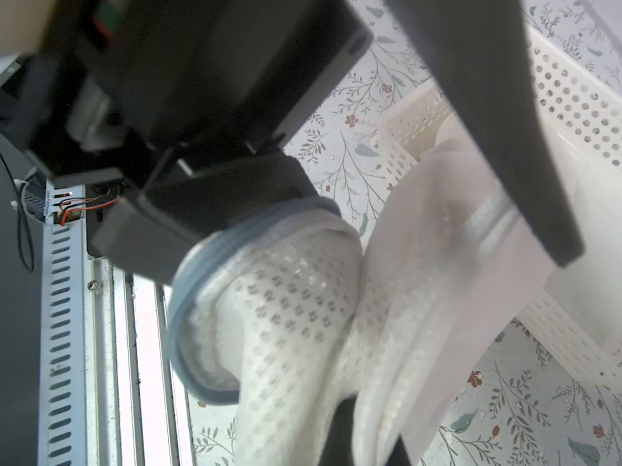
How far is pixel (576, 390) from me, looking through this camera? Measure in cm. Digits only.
29.0
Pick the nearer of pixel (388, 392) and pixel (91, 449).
pixel (388, 392)
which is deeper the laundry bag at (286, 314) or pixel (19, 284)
pixel (19, 284)
